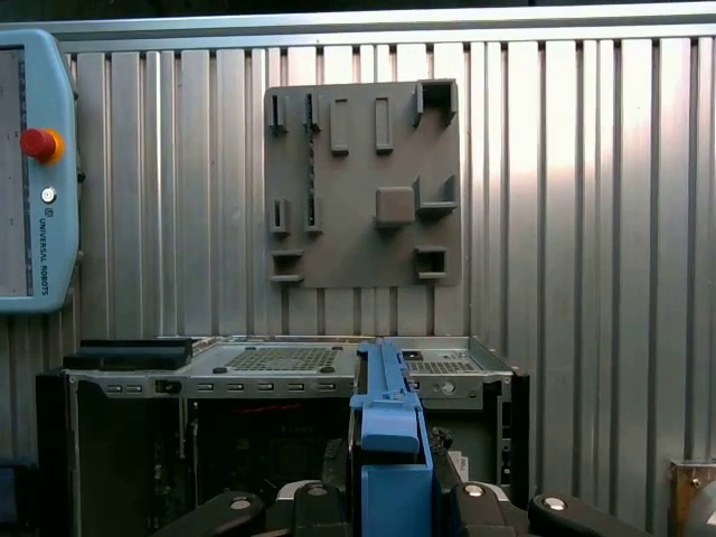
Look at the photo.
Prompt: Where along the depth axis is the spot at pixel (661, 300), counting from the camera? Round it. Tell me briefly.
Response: The range from the camera to the spot at pixel (661, 300) is 18 inches.

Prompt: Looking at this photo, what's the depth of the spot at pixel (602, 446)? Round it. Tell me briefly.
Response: The estimated depth of the spot at pixel (602, 446) from the camera is 19 inches.

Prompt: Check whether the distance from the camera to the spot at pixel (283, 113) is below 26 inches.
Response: Yep.

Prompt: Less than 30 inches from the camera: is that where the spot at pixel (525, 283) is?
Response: Yep.

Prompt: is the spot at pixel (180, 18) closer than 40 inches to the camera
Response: Yep.

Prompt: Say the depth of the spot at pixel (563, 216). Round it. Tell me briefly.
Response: Along the camera's viewing axis, the spot at pixel (563, 216) is 18 inches out.

